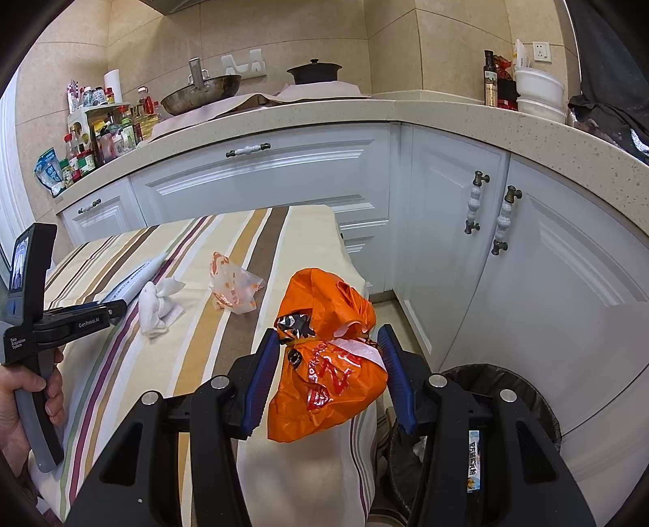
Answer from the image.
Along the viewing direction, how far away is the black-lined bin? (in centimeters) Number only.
26.2
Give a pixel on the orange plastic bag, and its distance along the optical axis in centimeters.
column 324, row 381, 8.6 centimeters
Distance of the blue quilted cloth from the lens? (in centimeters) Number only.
blue quilted cloth not visible
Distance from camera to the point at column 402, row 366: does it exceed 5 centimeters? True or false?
true
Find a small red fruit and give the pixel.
small red fruit not found
